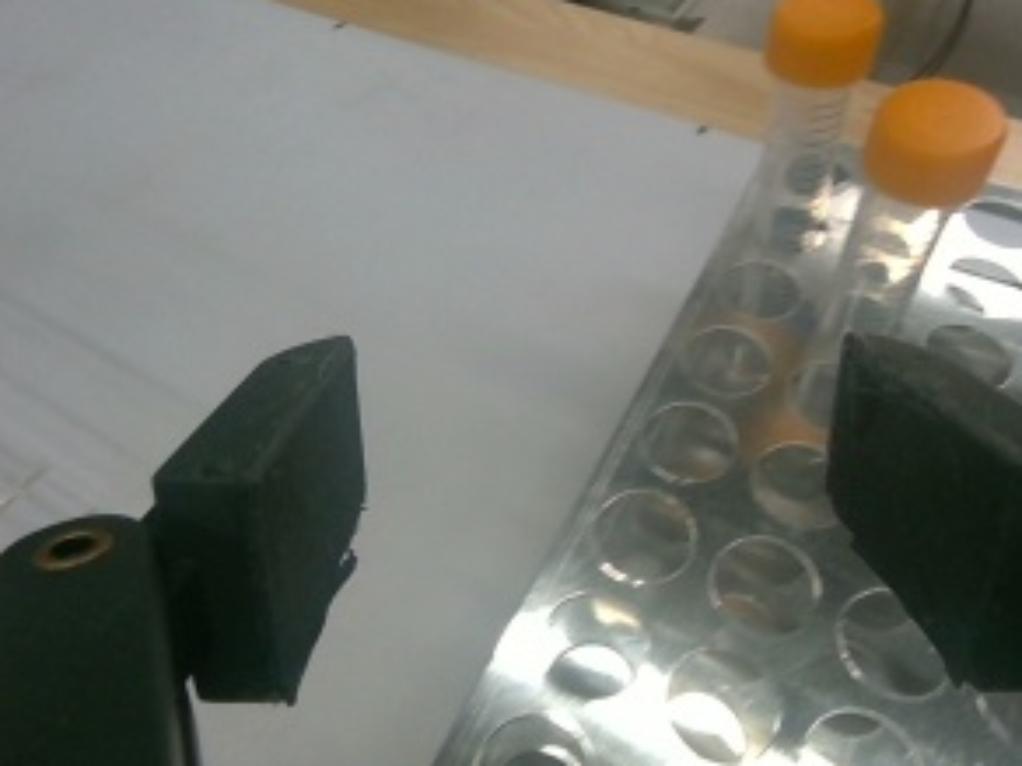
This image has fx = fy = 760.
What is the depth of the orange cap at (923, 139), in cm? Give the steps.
True size ≈ 2.0 cm
Opposite edges: (872, 122), (992, 162)
Size in the image = √((992 − 872)² + (162 − 122)²) = 126 px
Distance from the camera = focal length × true size ÷ size in the image = 760 × 2.0 ÷ 126 = 12.1 cm
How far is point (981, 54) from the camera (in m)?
1.591
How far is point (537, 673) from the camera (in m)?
0.130
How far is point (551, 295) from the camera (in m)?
0.279
